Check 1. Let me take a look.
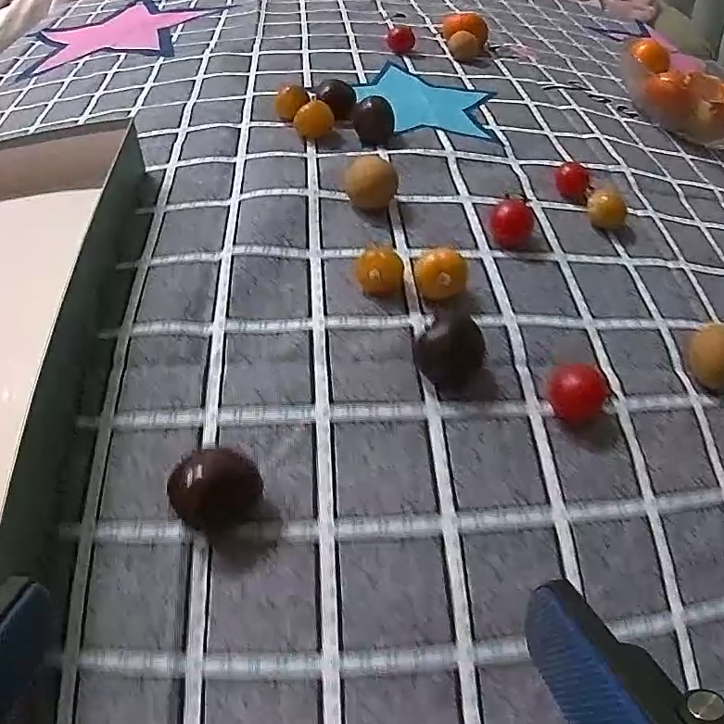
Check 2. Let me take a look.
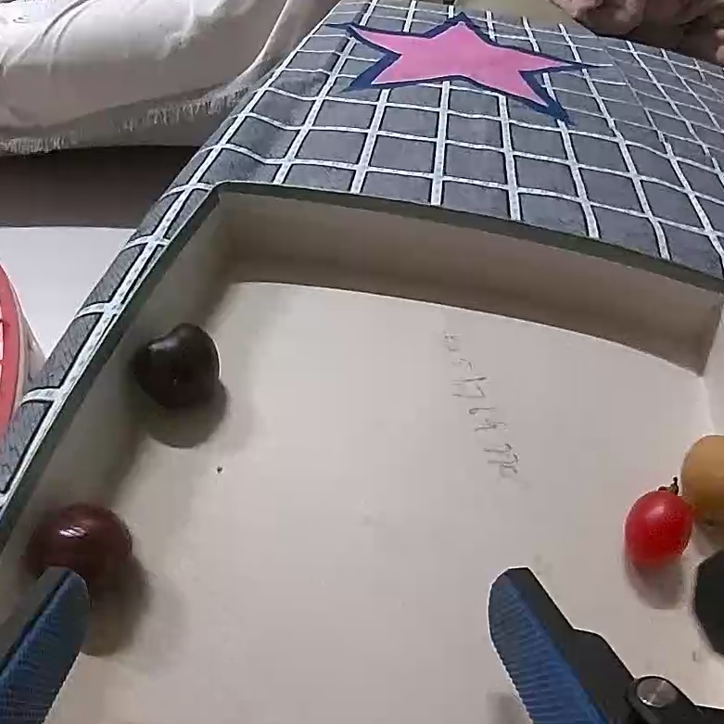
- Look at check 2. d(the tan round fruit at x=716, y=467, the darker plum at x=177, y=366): 7 inches
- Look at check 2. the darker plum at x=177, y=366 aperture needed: 1 inch
